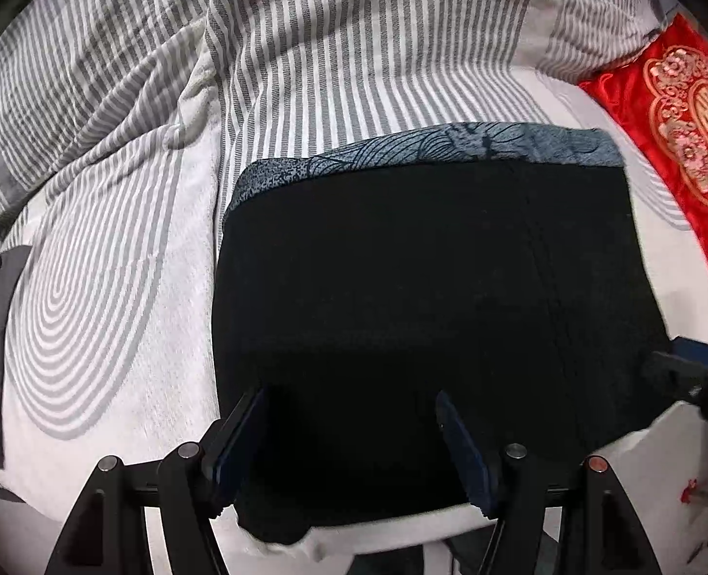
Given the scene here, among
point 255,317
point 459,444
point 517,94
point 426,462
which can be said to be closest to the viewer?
point 459,444

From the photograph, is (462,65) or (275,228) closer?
(275,228)

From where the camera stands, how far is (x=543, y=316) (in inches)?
4.72

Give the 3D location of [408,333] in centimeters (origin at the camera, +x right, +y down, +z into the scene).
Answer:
(2.2, 1.9, 12.2)

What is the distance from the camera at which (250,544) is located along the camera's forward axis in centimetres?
17.8

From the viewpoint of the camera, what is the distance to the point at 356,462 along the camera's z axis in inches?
4.54

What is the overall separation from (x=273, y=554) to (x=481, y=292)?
28.2 cm

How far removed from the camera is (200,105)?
0.265 meters

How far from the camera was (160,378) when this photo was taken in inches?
7.70

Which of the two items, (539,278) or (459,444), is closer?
(459,444)

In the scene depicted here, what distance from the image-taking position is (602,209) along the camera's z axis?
0.430ft

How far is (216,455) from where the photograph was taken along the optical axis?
0.224ft

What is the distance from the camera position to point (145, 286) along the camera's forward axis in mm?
222

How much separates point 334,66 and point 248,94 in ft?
0.330

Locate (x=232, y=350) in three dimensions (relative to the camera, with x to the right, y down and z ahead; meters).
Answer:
(-0.057, 0.029, 0.130)

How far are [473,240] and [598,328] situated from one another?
0.266 feet

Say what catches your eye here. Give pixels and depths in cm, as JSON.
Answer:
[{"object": "striped bed", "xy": [107, 296], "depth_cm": 21.4}]

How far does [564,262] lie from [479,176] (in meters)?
0.062
